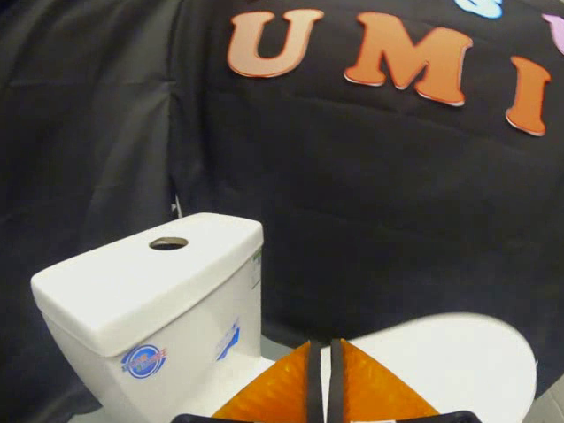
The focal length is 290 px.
* **the tank at (158, 292) depth estimate:** 9.5 in
* **viewer distance to pixel (303, 239):** 41.1 in
* **3D distance between the tank at (158, 292) and pixel (319, 80):** 35.4 in
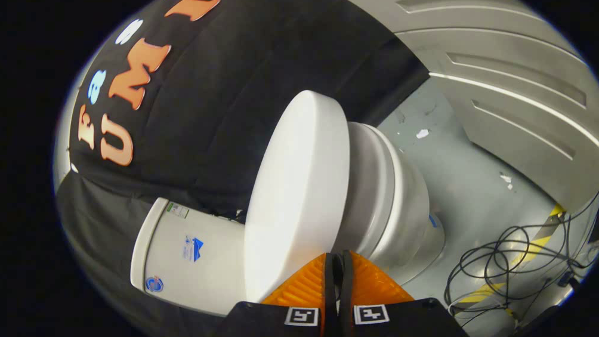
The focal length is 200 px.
* **pixel (355, 120) depth estimate:** 38.5 in
* **viewer distance to pixel (345, 58):** 29.7 in
* **3D distance between pixel (476, 264) and pixel (201, 188):** 54.7 in
